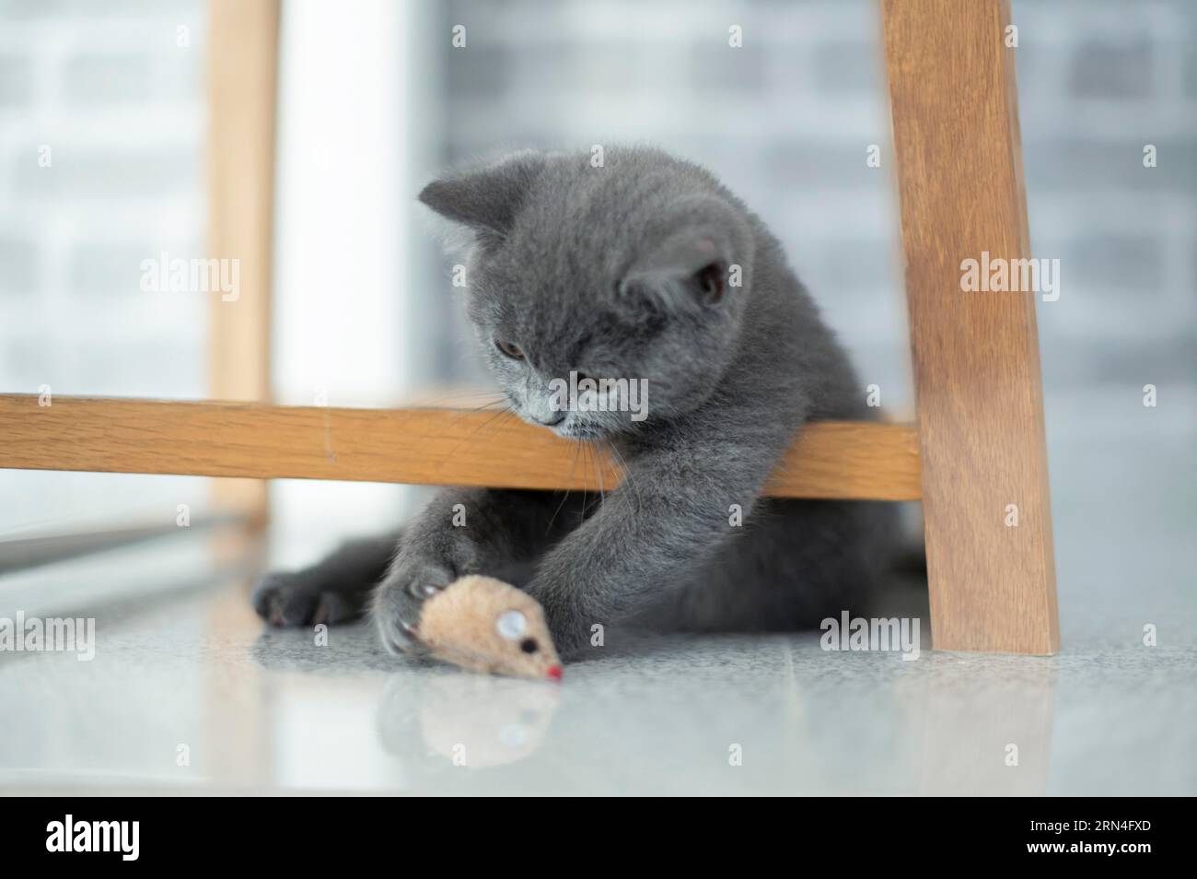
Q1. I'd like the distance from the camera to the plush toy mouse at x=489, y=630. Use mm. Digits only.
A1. 517

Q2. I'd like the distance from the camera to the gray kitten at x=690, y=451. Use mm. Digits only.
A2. 541

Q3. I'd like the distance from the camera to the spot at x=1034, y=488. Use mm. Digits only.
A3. 544

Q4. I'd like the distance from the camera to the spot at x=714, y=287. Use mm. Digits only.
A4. 516

